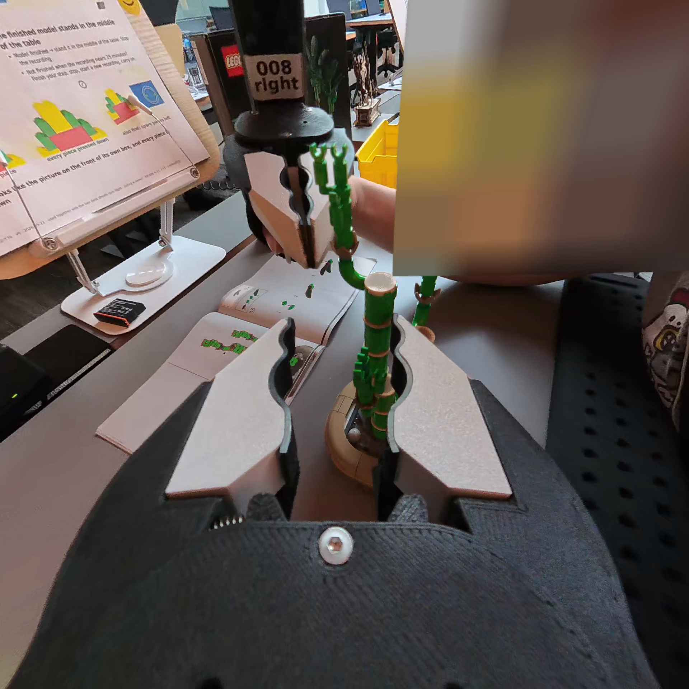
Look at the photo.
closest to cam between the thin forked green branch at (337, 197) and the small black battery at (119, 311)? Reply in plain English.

I'd say the thin forked green branch.

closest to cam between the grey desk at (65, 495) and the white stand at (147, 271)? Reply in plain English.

I'd say the grey desk.

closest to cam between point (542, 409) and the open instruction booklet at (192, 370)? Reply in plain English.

I'd say point (542, 409).

